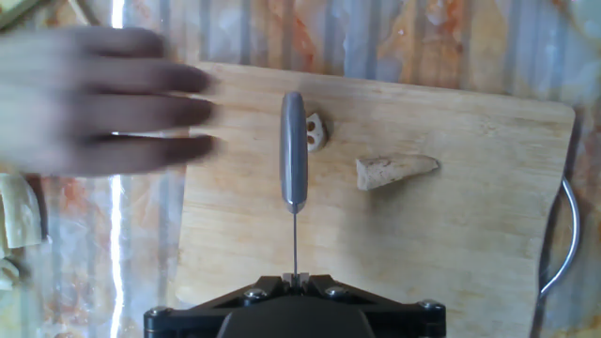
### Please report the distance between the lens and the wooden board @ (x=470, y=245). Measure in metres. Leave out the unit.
0.384

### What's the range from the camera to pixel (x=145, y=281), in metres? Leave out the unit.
0.446

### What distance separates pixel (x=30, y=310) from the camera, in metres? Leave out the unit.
0.468

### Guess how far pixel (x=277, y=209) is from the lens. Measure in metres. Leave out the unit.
0.402

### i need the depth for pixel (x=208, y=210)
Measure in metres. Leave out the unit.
0.411

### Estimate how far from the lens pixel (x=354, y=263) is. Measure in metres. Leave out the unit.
0.399

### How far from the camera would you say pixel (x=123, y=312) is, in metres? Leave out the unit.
0.453

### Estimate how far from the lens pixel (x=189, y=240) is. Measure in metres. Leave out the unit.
0.418

